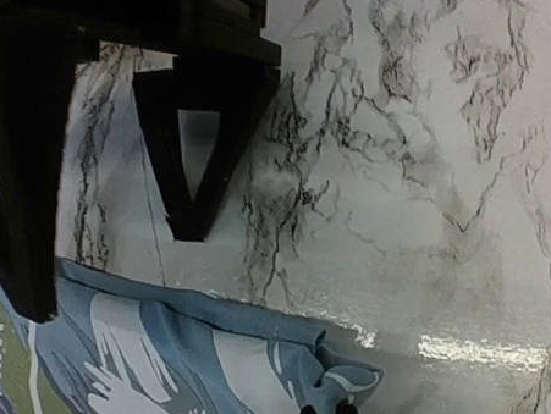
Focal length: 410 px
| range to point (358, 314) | 15.4 cm |
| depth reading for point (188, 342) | 16.5 cm |
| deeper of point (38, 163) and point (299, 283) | Point (299, 283) |
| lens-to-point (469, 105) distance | 16.7 cm |
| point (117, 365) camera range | 17.3 cm |
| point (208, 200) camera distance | 17.5 cm |
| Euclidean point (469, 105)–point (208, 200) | 12.3 cm |
